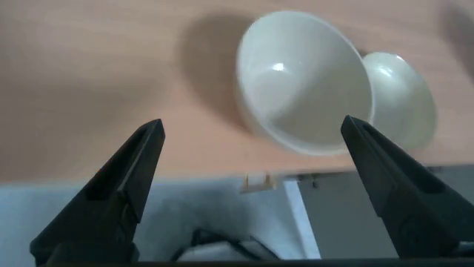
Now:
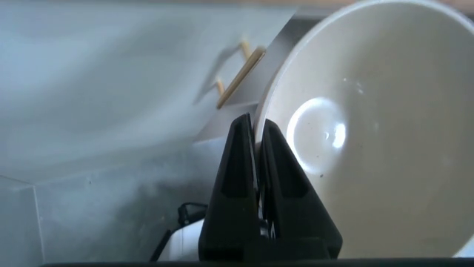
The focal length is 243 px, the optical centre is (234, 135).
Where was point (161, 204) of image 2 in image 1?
[180, 230]
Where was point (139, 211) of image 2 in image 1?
[161, 232]
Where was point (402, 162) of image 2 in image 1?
out of view
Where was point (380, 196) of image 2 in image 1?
out of view
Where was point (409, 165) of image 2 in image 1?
out of view
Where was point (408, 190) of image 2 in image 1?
out of view
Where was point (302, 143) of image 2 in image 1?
out of view
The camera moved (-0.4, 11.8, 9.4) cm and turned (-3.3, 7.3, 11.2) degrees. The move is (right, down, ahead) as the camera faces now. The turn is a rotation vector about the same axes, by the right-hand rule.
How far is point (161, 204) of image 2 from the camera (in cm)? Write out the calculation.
Same point in image 1: (180, 230)
Lens distortion: small
Without the rotation = (180, 230) rotated by (3.3, -7.3, -11.2) degrees = (167, 229)
Disparity in y = 229 − 204 = 25 px
Pixels from centre = 229 − 135 = 94 px
Depth = (focal length × move down − pixels from centre × move ahead) / disparity = (243 × 11.8 − 94 × 9.4) / 25 = (2867.4 − 883.6) / 25 = 1983.8 / 25 = 79.4 cm
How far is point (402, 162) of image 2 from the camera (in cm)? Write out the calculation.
Same point in image 1: out of view, so can't triangulate
Depth ≈ 16.8 cm
